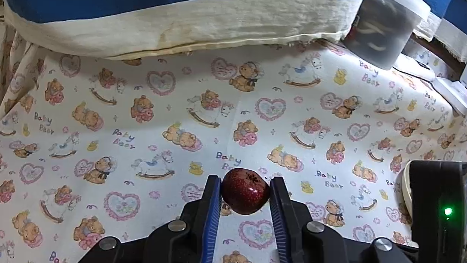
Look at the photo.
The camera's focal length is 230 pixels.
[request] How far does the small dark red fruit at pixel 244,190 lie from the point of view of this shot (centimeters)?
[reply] approximately 11.1 cm
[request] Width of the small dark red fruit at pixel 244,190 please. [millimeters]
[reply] approximately 25 mm
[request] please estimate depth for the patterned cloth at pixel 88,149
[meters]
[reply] approximately 0.226 m
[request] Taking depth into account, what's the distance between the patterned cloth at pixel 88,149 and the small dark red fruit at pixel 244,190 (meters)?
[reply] approximately 0.215 m
